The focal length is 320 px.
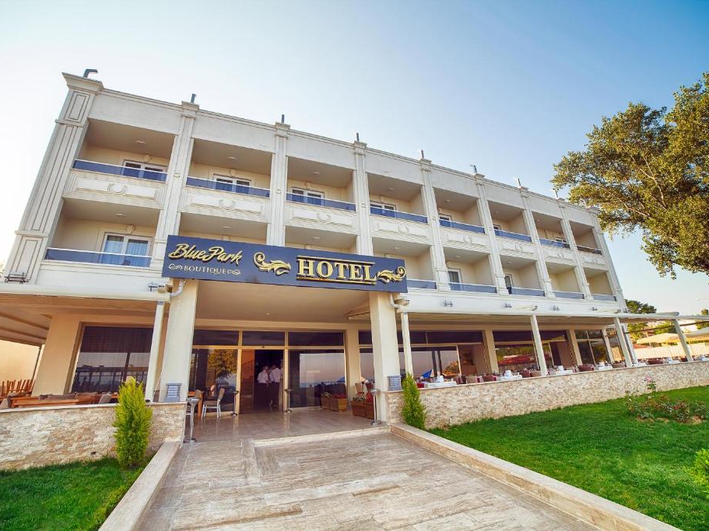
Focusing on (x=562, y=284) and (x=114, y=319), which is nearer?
(x=114, y=319)

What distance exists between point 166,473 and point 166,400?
81.9 inches

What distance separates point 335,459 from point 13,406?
7746mm

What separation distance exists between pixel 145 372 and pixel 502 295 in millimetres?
14128

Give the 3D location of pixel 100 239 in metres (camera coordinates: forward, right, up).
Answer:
(10.96, -8.53, 0.90)

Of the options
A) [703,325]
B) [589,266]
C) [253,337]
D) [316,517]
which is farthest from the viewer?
[703,325]

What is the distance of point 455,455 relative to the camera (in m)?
5.60

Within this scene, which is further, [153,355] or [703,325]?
[703,325]

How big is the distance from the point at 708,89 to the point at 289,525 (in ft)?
61.2

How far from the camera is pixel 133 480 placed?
542cm

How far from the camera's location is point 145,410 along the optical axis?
6.48 metres

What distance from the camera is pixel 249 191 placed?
39.6ft

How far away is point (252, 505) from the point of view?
414cm

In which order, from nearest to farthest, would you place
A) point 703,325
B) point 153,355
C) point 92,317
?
point 153,355
point 92,317
point 703,325

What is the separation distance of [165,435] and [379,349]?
5.52 m

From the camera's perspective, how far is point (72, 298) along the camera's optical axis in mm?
8063

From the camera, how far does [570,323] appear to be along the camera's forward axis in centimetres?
1750

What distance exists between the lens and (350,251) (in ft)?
44.2

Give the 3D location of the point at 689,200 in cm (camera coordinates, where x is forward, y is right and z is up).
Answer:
(1227, 1286, 249)

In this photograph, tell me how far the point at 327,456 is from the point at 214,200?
9.06 metres

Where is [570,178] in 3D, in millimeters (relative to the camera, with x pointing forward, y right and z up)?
(16127, 10878, 4395)

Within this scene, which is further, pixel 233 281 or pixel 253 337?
pixel 253 337

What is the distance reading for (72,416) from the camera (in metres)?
6.66
